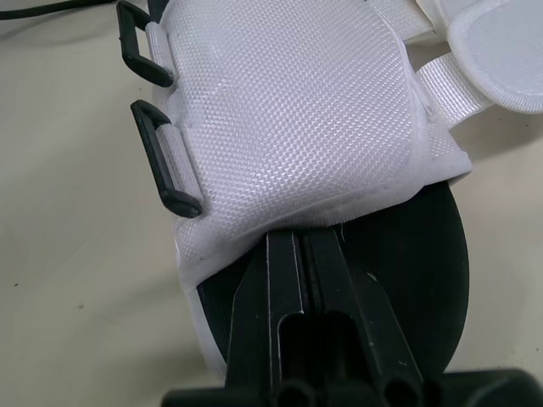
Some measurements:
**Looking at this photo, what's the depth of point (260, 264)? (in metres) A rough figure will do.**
~0.08 metres

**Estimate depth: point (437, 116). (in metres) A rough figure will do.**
~0.10 metres

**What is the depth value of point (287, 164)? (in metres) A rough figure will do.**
~0.08 metres

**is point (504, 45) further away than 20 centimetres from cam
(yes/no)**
no

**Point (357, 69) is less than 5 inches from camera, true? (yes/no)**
yes

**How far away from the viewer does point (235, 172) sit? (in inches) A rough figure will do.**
~3 inches

